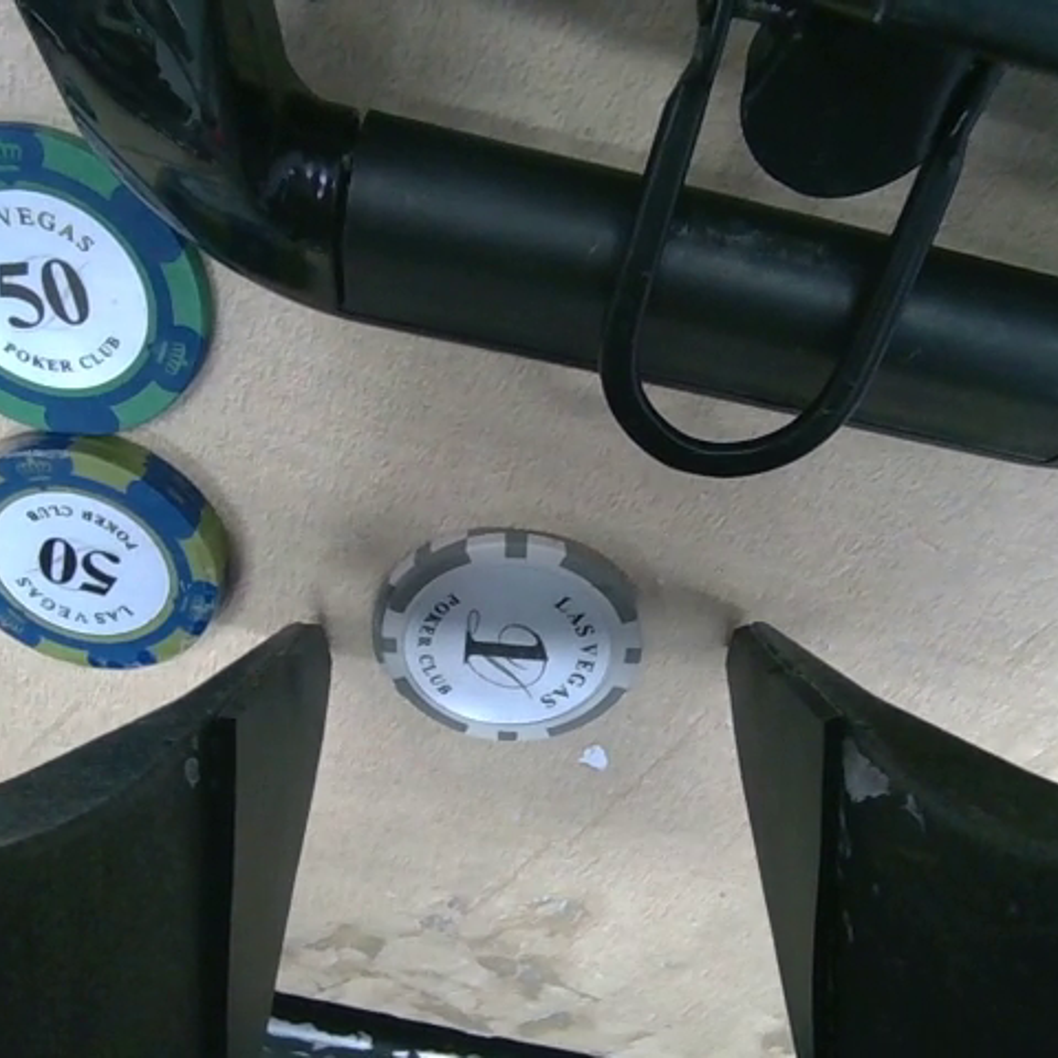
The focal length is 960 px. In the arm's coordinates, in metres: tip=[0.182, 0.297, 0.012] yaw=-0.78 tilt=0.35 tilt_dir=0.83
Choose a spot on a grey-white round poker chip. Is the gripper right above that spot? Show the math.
Grey-white round poker chip: at (508, 633)
Where the gripper would land: (527, 642)
Gap right in the picture ≈ -0.003 m
Gap up in the picture ≈ 0.003 m
Picture right, in the arm's axes = (cos(yaw), sin(yaw)) = (cos(-0.78), sin(-0.78)) = (0.711, -0.703)
Picture up, in the arm's axes = (-sin(yaw), cos(yaw)) = (0.703, 0.711)
Move = gap right × picture right + gap up × picture up = -0.003 × (0.711, -0.703) + 0.003 × (0.703, 0.711) = (0.000, 0.004) m
New position = tip + move = (0.182, 0.297) + (0.000, 0.004) = (0.182, 0.301) m
Distance to move = √(0.000² + 0.004²) = 0.004 m
Lined up (within 0.02 m)? 0.004 < 0.02, so yes
